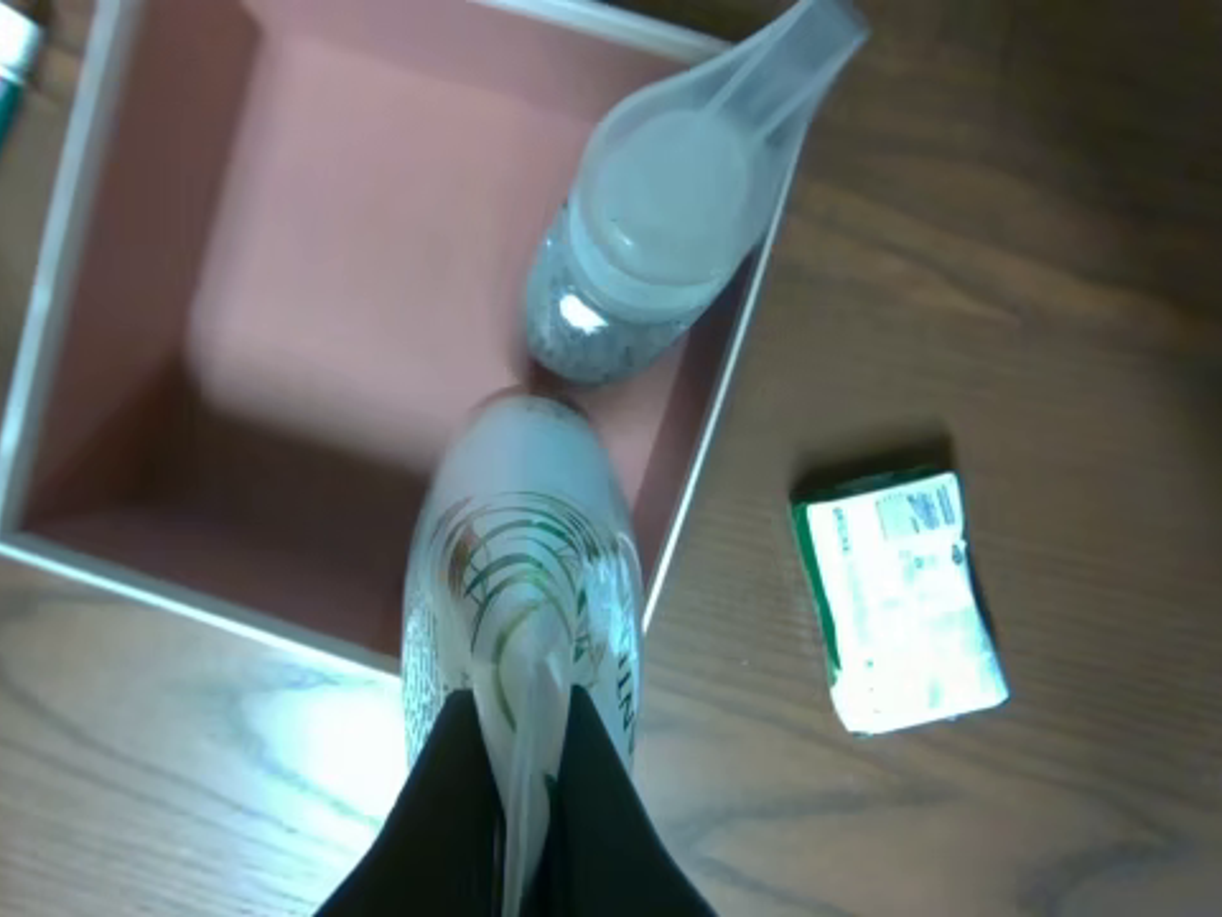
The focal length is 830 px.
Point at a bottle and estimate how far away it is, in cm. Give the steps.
Location: (655, 233)
Opposite edges: (596, 133), (770, 222)
Span in pixels = sqrt((770 - 596)^2 + (222 - 133)^2) = 195 px
Physical span: about 3.5 cm
Distance from the camera = focal length * physical span / span in pixels = 830 * 3.5 / 195 = 14.9 cm
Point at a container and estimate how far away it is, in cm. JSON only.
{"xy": [327, 143], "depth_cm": 31.0}
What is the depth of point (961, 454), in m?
0.31
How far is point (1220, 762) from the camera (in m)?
0.31
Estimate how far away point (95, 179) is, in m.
0.23
